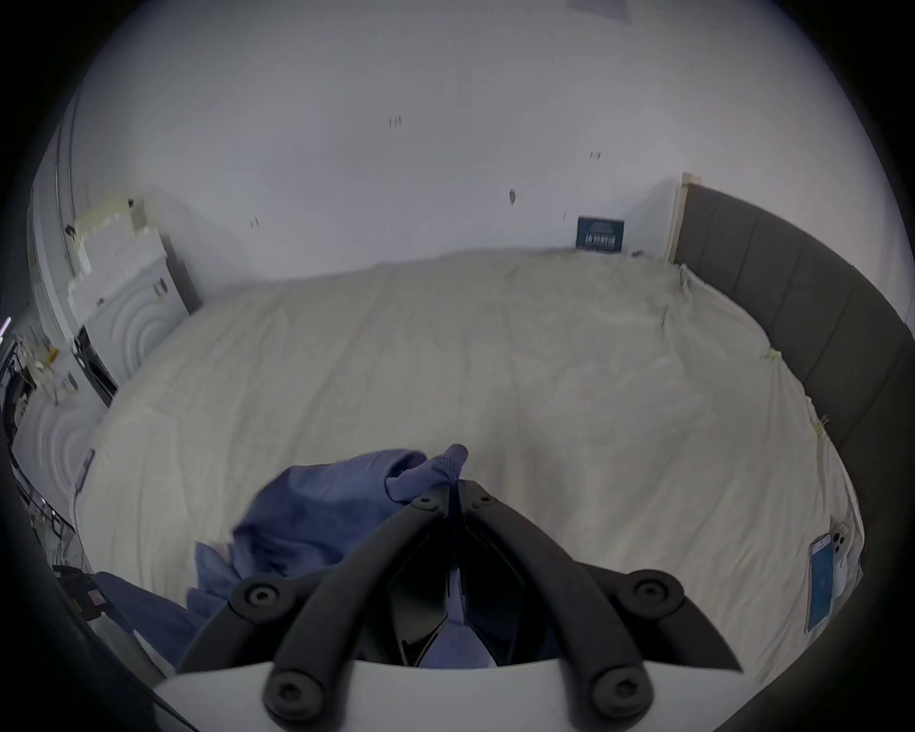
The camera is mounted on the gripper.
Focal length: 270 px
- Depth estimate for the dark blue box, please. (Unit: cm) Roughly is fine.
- 78 cm
